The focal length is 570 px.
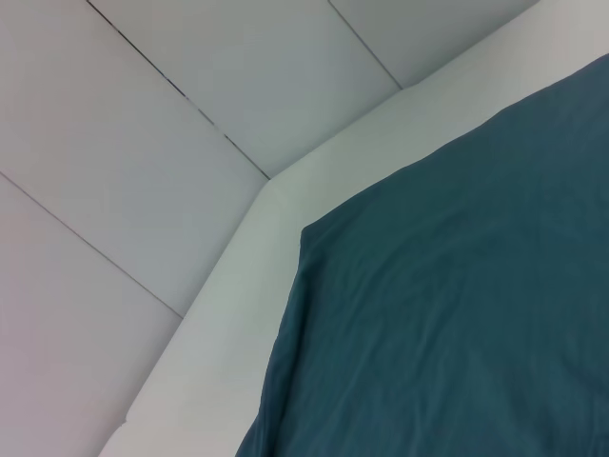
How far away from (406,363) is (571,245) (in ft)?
0.51

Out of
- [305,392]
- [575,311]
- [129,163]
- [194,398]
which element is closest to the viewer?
[575,311]

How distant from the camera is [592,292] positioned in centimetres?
37.7

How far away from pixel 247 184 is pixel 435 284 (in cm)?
78.0

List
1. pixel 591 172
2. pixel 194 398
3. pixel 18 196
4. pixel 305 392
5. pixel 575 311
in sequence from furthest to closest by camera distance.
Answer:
pixel 18 196, pixel 194 398, pixel 305 392, pixel 591 172, pixel 575 311

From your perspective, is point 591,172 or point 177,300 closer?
point 591,172

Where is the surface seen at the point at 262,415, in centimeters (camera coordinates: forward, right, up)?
(52.8, -4.3, -16.8)

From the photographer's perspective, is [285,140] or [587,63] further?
[285,140]

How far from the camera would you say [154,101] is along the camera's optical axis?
1.14 metres

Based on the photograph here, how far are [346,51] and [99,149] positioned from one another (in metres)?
0.47

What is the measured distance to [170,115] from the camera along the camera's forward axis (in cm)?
115.4

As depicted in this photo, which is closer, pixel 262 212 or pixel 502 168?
pixel 502 168

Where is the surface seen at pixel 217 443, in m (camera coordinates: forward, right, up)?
(0.608, -0.097, -0.222)

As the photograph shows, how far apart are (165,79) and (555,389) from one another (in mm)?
1015

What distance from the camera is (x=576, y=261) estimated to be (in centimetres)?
40.7

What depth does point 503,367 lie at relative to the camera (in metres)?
0.39

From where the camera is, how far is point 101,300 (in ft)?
3.12

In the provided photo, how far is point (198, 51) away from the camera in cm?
108.9

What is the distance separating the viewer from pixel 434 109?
0.82m

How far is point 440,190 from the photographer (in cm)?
63.3

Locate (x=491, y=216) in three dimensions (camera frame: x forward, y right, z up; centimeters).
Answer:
(52.5, 16.5, 1.3)

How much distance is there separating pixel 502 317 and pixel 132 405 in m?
0.66

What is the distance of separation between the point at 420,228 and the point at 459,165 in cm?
9.5
